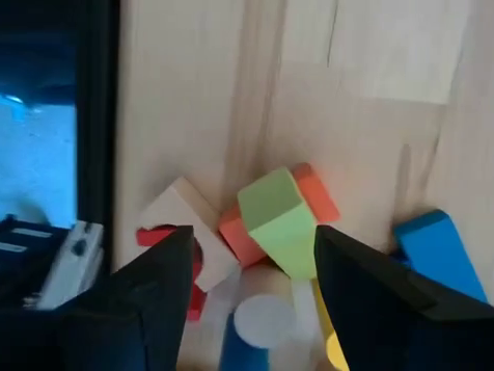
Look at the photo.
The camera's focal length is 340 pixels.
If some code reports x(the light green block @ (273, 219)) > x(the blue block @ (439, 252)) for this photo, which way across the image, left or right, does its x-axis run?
left
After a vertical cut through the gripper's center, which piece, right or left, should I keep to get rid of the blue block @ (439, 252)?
left
